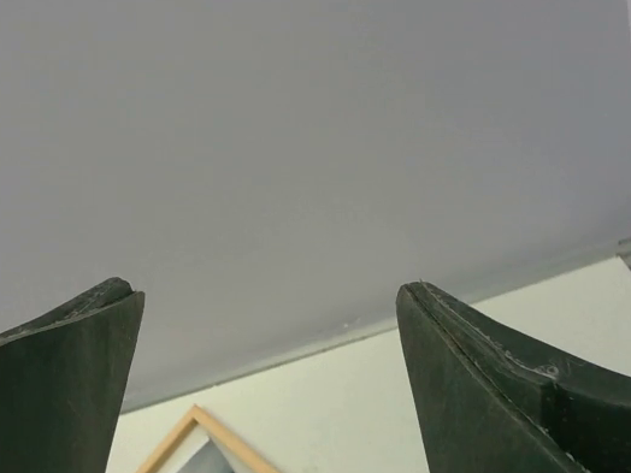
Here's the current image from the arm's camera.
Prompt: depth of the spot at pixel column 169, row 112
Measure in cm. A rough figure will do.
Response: Approx. 66 cm

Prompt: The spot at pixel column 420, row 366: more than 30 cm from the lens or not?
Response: No

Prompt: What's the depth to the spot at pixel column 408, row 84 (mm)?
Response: Approx. 652 mm

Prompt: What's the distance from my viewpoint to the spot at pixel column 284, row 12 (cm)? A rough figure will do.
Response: Approx. 59 cm

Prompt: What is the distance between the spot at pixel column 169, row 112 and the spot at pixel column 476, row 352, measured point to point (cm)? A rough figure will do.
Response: Approx. 63 cm

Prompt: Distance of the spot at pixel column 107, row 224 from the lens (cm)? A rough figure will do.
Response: Approx. 76 cm

